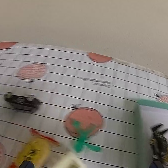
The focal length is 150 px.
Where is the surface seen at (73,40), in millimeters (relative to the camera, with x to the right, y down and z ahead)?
(-31, -134, 453)

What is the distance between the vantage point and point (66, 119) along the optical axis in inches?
10.52

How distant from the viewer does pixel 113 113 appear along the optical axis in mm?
285

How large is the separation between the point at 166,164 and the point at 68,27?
41.4cm

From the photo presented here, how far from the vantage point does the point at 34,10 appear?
41.6cm

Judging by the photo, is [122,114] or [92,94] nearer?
[122,114]

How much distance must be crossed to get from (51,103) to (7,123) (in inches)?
3.65

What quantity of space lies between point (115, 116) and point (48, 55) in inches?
9.26

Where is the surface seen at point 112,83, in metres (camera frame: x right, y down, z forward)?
(0.064, -0.002, 0.344)

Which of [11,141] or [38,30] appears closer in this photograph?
[11,141]

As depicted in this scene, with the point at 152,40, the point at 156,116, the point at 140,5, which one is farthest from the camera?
the point at 152,40

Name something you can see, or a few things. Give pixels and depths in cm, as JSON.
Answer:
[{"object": "yellow packet", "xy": [32, 154], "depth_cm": 19.0}, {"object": "black clip", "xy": [22, 101], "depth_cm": 25.2}]

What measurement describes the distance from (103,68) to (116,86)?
6.1 centimetres

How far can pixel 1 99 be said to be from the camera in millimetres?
287

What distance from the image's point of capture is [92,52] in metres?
0.422

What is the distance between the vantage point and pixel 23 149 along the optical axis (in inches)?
7.67

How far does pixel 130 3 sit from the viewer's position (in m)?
0.356

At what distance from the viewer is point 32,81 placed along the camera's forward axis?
0.328 meters
